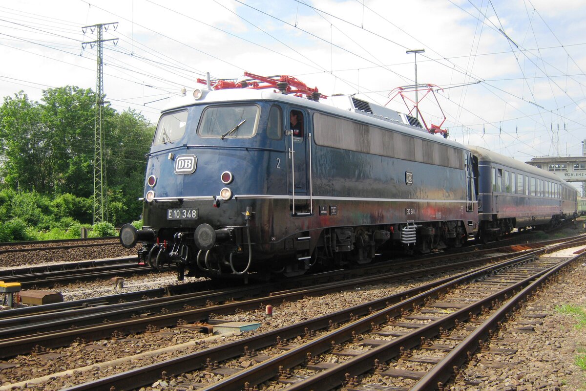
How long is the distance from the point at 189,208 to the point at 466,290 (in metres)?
5.62

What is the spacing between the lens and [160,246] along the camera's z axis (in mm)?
8914

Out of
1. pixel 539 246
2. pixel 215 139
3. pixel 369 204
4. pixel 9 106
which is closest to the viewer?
pixel 215 139

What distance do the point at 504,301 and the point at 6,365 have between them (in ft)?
24.8

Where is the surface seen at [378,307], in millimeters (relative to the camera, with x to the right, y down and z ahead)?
(1346, 1763, 7895)

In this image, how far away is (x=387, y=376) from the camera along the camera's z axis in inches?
195

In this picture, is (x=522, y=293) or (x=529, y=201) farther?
(x=529, y=201)

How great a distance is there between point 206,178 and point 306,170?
1.95 m

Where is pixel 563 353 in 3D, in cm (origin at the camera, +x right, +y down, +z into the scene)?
(319, 186, 589)

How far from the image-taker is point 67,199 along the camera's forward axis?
41094 millimetres

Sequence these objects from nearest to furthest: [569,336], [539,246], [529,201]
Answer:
[569,336]
[539,246]
[529,201]

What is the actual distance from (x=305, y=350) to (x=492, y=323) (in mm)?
3019

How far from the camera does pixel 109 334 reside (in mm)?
5988

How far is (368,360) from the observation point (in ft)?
16.9

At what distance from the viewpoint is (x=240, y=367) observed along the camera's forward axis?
5.02 m

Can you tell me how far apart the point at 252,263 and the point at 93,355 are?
3817 millimetres

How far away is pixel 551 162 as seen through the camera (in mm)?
71875

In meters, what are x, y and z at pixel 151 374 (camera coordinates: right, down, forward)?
(-1.28, 1.62, 4.52)

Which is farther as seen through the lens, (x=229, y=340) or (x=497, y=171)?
(x=497, y=171)

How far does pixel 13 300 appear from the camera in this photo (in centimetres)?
768

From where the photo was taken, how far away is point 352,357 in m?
5.42

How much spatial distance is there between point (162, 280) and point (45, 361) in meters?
5.89
